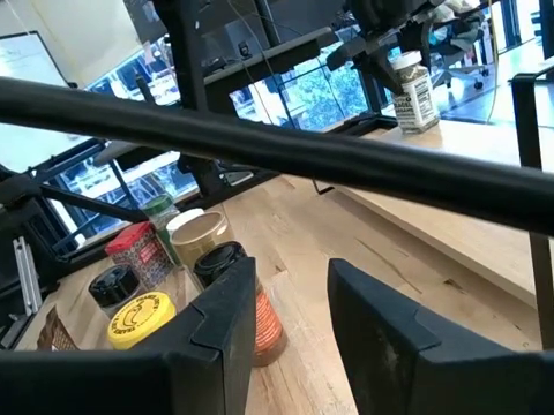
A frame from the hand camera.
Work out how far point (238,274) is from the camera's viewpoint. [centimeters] 9.1cm
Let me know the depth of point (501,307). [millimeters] 286mm
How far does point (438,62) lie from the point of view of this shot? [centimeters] 322.8cm
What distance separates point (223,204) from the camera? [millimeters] 731mm
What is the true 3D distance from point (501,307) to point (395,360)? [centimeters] 26.9cm
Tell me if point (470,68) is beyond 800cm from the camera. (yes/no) No
